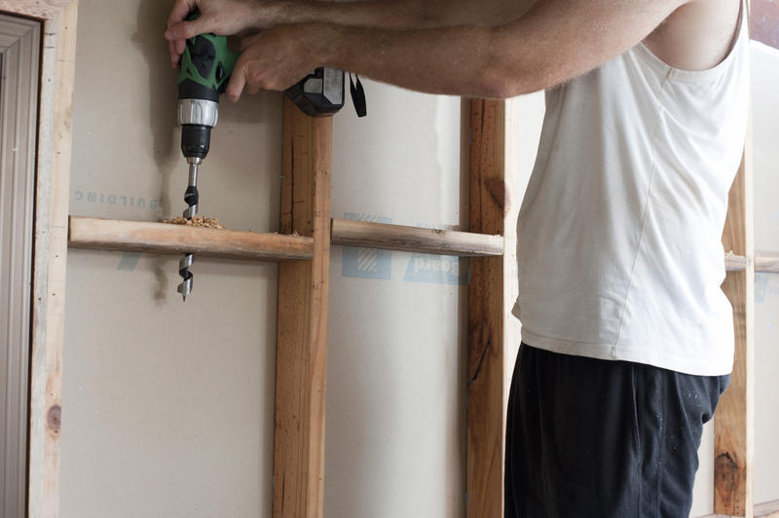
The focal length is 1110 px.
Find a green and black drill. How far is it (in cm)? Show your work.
Pixel: (204, 110)
Endpoints: (177, 289), (321, 67)
Apparent size = √((321 − 177)² + (289 − 67)²) = 265 px
Real size ≈ 36.5 cm
Distance = focal length × real size / apparent size = 1110 × 36.5 / 265 = 152.9 cm
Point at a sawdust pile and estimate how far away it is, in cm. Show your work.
Pixel: (196, 222)
Endpoints: (163, 220), (224, 226)
Apparent size = √((224 − 163)² + (226 − 220)²) = 61 px
Real size ≈ 8.6 cm
Distance = focal length × real size / apparent size = 1110 × 8.6 / 61 = 156.5 cm
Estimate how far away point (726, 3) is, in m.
1.392
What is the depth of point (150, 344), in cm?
161.2
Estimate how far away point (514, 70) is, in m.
1.354
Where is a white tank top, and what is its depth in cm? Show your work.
Pixel: (634, 211)
Endpoints: (608, 357), (742, 7)
Apparent size = √((742 − 608)² + (357 − 7)²) = 375 px
Real size ≈ 48.5 cm
Distance = focal length × real size / apparent size = 1110 × 48.5 / 375 = 143.6 cm
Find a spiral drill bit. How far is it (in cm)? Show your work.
Pixel: (189, 215)
Endpoints: (184, 301), (194, 157)
Apparent size = √((194 − 184)² + (301 − 157)²) = 144 px
Real size ≈ 20.4 cm
Distance = focal length × real size / apparent size = 1110 × 20.4 / 144 = 157.2 cm
